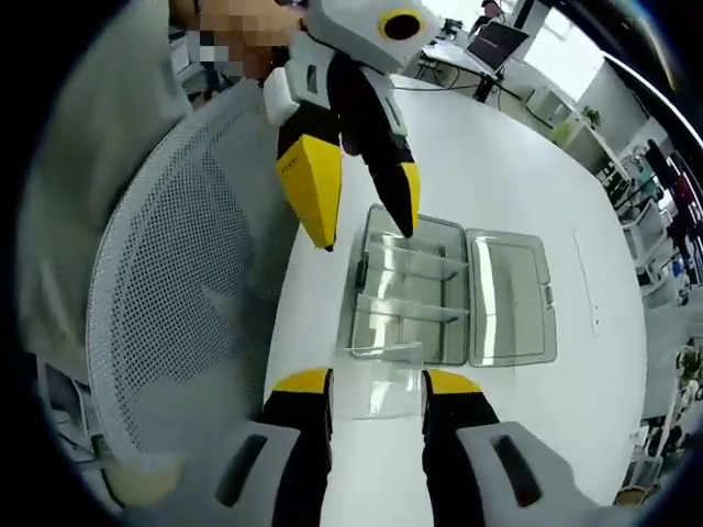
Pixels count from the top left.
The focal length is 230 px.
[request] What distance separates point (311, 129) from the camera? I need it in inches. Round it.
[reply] Approx. 3 inches.
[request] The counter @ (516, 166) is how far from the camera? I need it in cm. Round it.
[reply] Approx. 45 centimeters.
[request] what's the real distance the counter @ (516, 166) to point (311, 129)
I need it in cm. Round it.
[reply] Approx. 56 centimeters.
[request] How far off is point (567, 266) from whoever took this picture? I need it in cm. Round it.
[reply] Approx. 35 centimeters.
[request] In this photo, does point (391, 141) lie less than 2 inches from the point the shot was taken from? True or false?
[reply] False.
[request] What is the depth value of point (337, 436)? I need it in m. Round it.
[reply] Approx. 0.19 meters.
